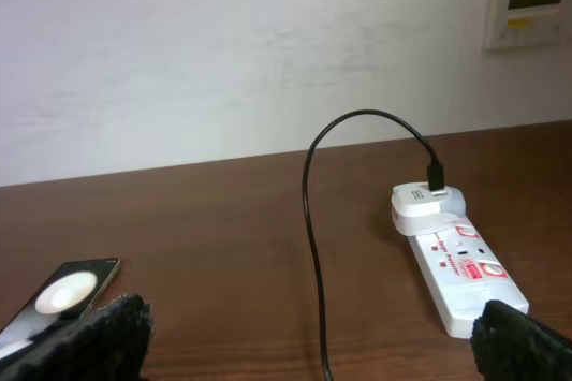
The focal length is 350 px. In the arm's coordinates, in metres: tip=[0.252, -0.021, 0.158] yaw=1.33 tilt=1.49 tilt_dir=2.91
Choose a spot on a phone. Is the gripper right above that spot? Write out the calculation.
Phone: at (62, 301)
Spot straight below the gripper: below the image
Offset right in the image ≈ -0.273 m
Offset up in the image ≈ 0.176 m
Image right, in the arm's axes = (cos(yaw), sin(yaw)) = (cos(1.33), sin(1.33)) = (0.238, 0.971)
Image up, in the arm's axes = (-sin(yaw), cos(yaw)) = (-0.971, 0.238)
Move = offset right × image right + offset up × image up = -0.273 × (0.238, 0.971) + 0.176 × (-0.971, 0.238) = (-0.236, -0.223) m
New position = tip + move = (0.252, -0.021) + (-0.236, -0.223) = (0.016, -0.244) m
Length of the move = √((-0.236)² + (-0.223)²) = 0.325 m
Lined up (within 0.02 m)? 0.325 ≥ 0.02, so no
